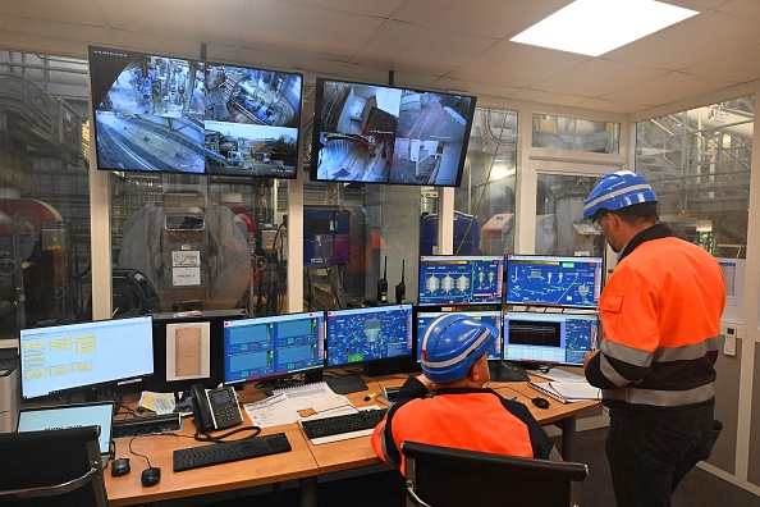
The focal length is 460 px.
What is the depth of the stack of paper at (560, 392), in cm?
245.2
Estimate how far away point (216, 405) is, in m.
1.997
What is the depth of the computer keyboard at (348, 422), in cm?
197.0
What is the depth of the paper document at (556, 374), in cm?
275.2
